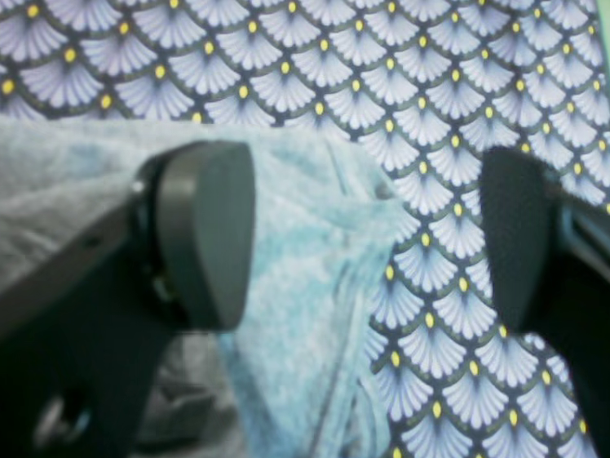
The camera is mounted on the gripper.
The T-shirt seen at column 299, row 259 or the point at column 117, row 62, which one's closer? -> the T-shirt seen at column 299, row 259
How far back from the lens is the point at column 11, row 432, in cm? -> approximately 6.2cm
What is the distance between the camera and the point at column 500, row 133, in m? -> approximately 0.239m
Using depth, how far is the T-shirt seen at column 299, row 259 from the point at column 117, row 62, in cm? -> approximately 12.7cm
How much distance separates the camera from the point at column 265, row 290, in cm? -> approximately 17.6cm
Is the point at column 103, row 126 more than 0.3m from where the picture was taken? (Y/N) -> N
